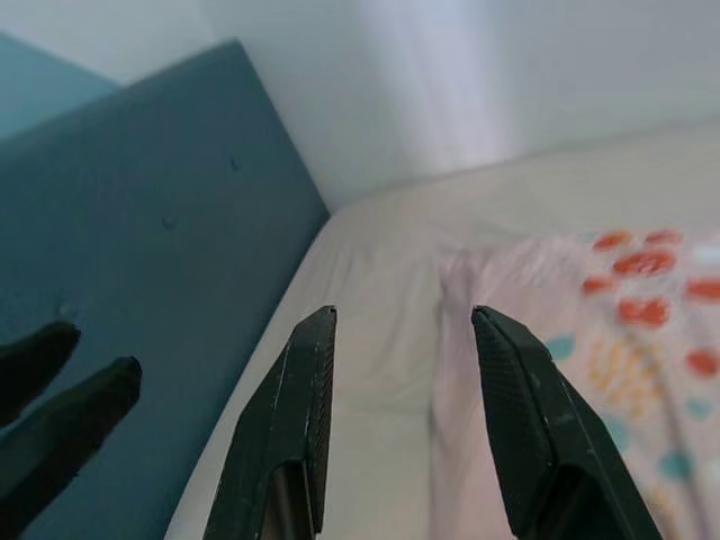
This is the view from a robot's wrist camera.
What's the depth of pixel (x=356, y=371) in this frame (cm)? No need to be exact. 69 centimetres.
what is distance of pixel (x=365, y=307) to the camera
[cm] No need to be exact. 80 centimetres.
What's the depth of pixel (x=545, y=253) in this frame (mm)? 493 millimetres.
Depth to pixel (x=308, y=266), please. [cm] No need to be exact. 98 centimetres.
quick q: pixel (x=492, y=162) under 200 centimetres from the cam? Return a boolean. True
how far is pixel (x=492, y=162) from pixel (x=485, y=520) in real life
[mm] 784 millimetres.
